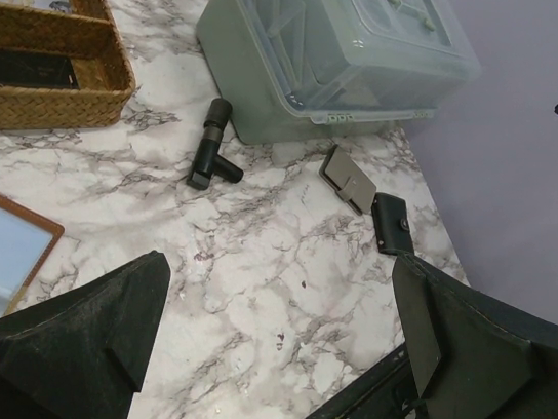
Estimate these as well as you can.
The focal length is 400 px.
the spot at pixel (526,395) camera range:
0.064 m.
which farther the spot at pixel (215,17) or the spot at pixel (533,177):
The spot at pixel (533,177).
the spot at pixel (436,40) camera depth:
0.570 m.
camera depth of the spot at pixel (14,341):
0.073 m.
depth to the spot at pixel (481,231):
0.814 m.
